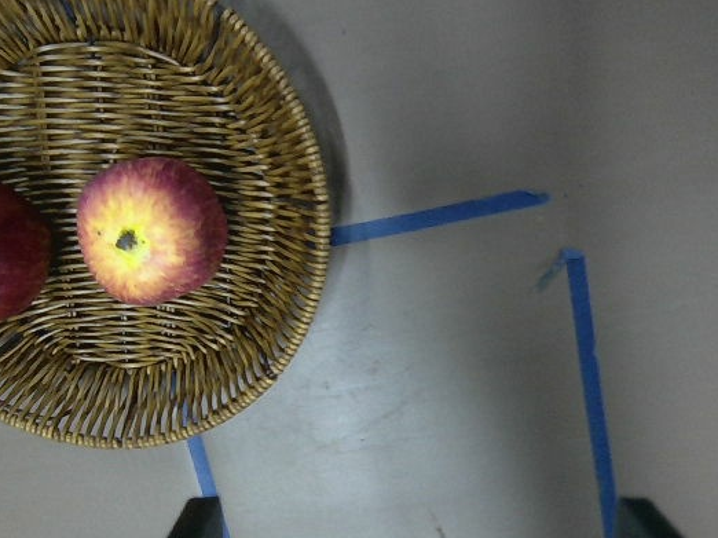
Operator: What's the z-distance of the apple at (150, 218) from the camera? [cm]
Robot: 28cm
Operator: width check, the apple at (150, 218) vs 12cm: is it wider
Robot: No
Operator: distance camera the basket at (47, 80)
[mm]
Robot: 335mm
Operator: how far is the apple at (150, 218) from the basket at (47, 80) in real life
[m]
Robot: 0.12m
